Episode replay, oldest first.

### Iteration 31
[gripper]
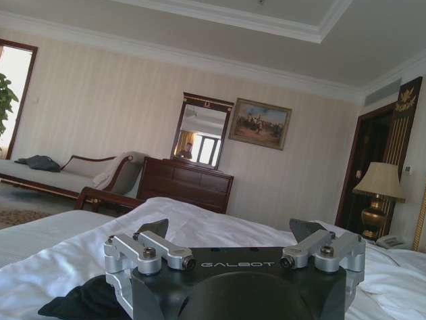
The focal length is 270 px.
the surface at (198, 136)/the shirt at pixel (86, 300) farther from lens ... surface at (198, 136)
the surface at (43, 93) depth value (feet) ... 12.8
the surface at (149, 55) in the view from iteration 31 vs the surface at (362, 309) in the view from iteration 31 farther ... surface at (149, 55) in the view from iteration 31

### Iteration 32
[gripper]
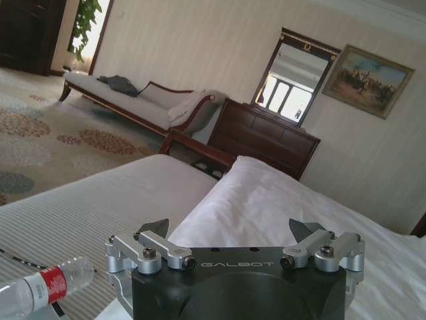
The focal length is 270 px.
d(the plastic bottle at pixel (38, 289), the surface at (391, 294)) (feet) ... 2.8
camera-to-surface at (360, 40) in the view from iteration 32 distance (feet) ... 9.9
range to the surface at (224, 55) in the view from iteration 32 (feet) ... 11.2
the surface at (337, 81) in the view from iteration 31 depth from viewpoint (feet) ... 11.9
